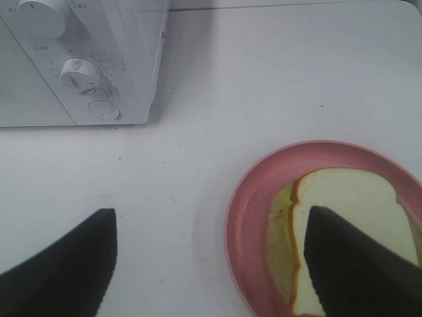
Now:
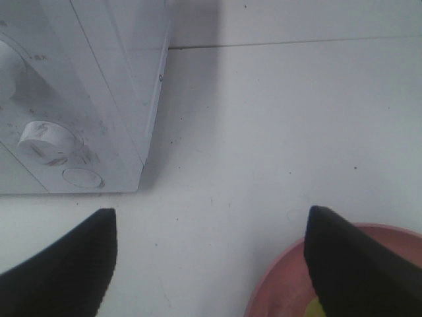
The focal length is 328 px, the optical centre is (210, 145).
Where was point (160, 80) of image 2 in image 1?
[162, 36]
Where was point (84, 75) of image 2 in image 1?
[111, 21]
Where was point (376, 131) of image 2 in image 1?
[341, 77]
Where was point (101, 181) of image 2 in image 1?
[119, 113]
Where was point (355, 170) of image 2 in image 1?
[322, 107]
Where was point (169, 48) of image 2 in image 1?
[170, 10]
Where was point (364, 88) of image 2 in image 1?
[335, 43]
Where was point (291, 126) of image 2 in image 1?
[272, 74]
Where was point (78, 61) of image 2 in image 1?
[107, 10]
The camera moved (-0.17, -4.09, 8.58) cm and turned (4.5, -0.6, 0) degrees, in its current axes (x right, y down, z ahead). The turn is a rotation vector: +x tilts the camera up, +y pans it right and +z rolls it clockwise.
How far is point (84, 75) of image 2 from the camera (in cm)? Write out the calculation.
Match in image 1: (111, 21)
Lens distortion: small
Corrected for the turn = (111, 21) rotated by (-4.5, 0.6, 0) degrees = (117, 50)
Disparity in x = 117 - 84 = 33 px
Pixels from centre = 117 - 210 = -93 px
Depth = (focal length * move right - pixels from centre * move ahead) / disparity = (328 * (-0.17) - (-93) * 8.58) / 33 = (-55.76 - (-797.94)) / 33 = 742.18 / 33 = 22.5 cm
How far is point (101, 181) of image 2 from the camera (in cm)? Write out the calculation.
Match in image 1: (119, 113)
Lens distortion: small
Corrected for the turn = (119, 113) rotated by (-4.5, 0.6, 0) degrees = (123, 139)
Disparity in y = 139 - 181 = -42 px
Pixels from centre = 139 - 145 = -6 px
Depth = (focal length * move down - pixels from centre * move ahead) / disparity = (328 * (-4.09) - (-6) * 8.58) / (-42) = (-1341.52 - (-51.48)) / (-42) = -1290.04 / (-42) = 30.7 cm
